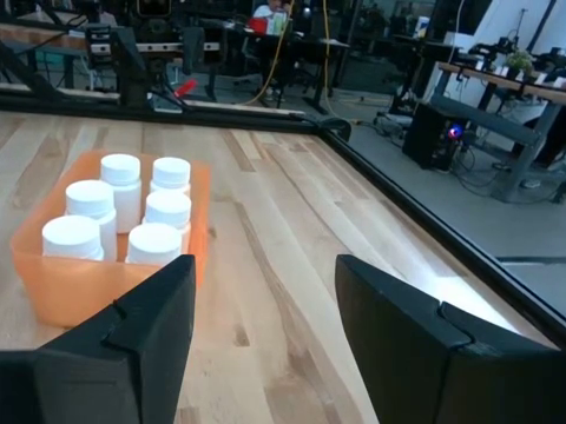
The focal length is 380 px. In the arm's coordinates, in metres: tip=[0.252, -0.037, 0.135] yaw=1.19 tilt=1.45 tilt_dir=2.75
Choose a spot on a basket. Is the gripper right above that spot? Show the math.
Basket: pixel (73, 286)
Going straight down, the gripper lands: below the image
Error right in the image ≈ -0.103 m
Error up in the image ≈ 0.102 m
Image right, in the arm's axes = (cos(yaw), sin(yaw)) = (cos(1.19), sin(1.19)) = (0.372, 0.928)
Image up, in the arm's axes = (-sin(yaw), cos(yaw)) = (-0.928, 0.372)
Move = error right × image right + error up × image up = -0.103 × (0.372, 0.928) + 0.102 × (-0.928, 0.372) = (-0.133, -0.058) m
New position = tip + move = (0.252, -0.037) + (-0.133, -0.058) = (0.119, -0.095) m
Length of the move = √((-0.133)² + (-0.058)²) = 0.145 m
Lined up (within 0.02 m)? 0.145 ≥ 0.02, so no
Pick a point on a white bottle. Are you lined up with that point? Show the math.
White bottle: pixel (120, 165)
Going straight down, the gripper lands: below the image
Error right in the image ≈ -0.106 m
Error up in the image ≈ 0.227 m
Image right, in the arm's axes = (cos(yaw), sin(yaw)) = (cos(1.19), sin(1.19)) = (0.372, 0.928)
Image up, in the arm's axes = (-sin(yaw), cos(yaw)) = (-0.928, 0.372)
Move = error right × image right + error up × image up = -0.106 × (0.372, 0.928) + 0.227 × (-0.928, 0.372) = (-0.250, -0.014) m
New position = tip + move = (0.252, -0.037) + (-0.250, -0.014) = (0.002, -0.051) m
Length of the move = √((-0.250)² + (-0.014)²) = 0.250 m
Lined up (within 0.02 m)? 0.250 ≥ 0.02, so no
